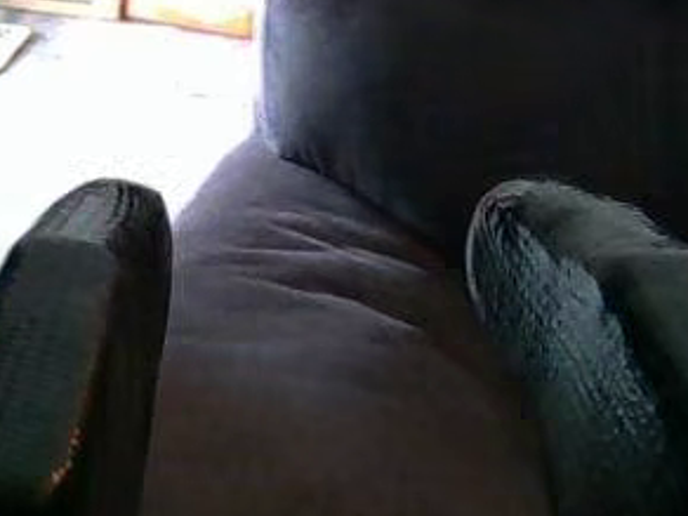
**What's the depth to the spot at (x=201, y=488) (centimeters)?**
41.4 cm

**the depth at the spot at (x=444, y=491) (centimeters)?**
47.5 cm

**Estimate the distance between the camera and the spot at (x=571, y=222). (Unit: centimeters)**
8.6 cm

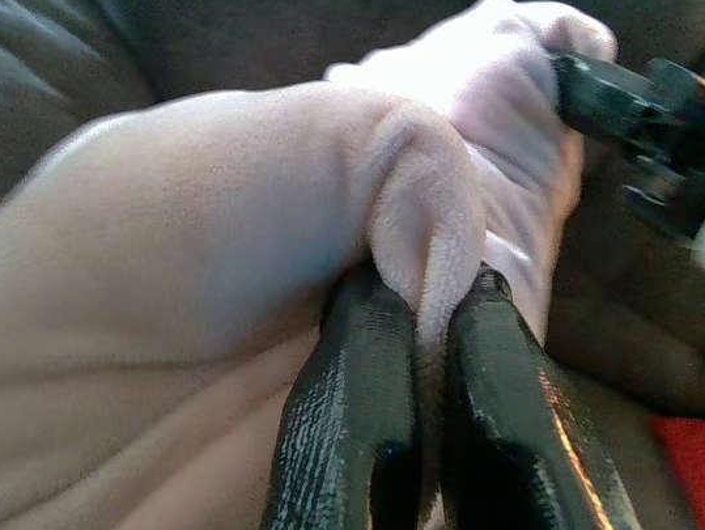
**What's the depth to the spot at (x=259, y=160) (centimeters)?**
8.4 cm

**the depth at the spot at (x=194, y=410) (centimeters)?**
9.4 cm

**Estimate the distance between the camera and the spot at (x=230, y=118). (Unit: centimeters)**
8.7 cm

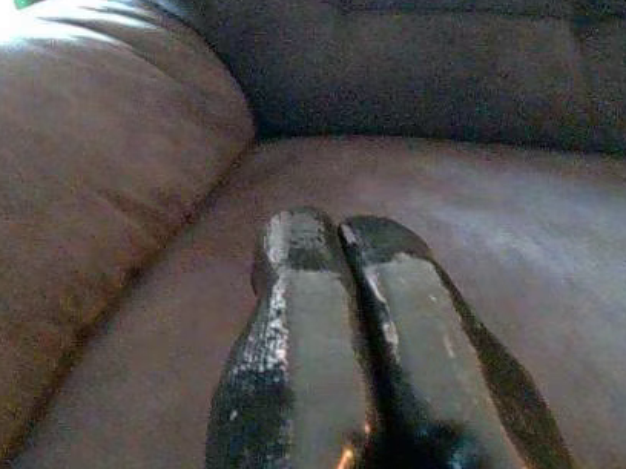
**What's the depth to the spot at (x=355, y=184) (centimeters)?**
51.3 cm

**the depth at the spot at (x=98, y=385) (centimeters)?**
33.4 cm

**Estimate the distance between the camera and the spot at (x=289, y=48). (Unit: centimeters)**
61.5 cm

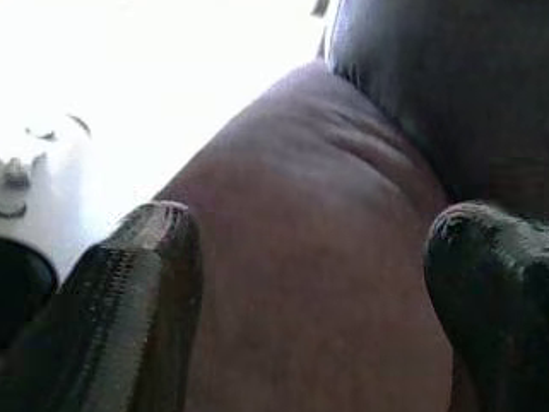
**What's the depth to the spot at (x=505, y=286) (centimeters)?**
8.0 cm

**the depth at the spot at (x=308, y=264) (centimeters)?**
46.6 cm

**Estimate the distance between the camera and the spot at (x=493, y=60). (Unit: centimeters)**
69.6 cm

